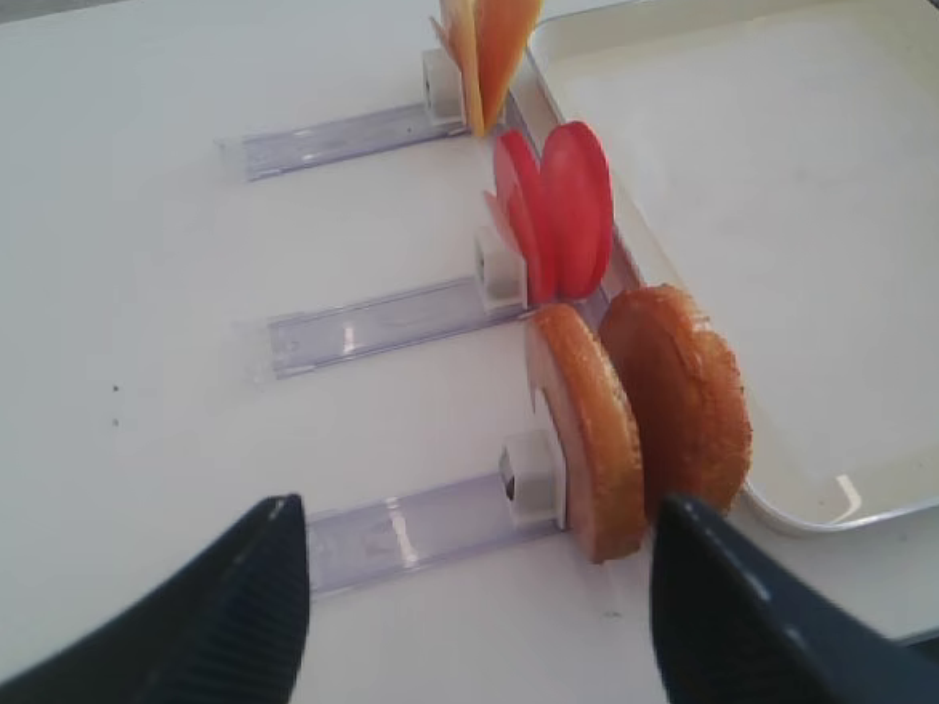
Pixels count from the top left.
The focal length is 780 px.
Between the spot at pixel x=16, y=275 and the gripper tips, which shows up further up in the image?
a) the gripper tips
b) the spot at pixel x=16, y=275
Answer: b
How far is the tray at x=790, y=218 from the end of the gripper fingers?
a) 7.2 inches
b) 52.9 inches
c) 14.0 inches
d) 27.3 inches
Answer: c
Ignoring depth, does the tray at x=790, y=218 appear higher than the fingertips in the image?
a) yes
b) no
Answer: a
